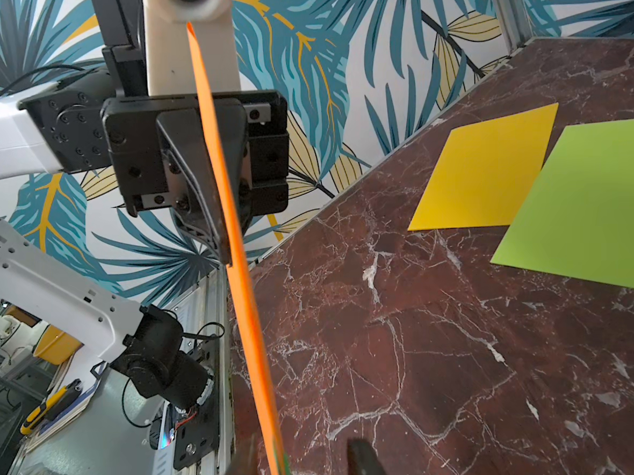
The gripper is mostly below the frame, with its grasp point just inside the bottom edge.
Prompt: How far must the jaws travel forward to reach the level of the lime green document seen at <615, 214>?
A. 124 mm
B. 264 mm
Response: B

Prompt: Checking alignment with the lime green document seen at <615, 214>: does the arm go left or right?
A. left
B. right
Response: B

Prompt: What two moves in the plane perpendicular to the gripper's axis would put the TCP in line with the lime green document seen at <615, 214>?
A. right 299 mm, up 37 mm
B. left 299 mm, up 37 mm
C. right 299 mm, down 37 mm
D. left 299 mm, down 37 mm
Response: C

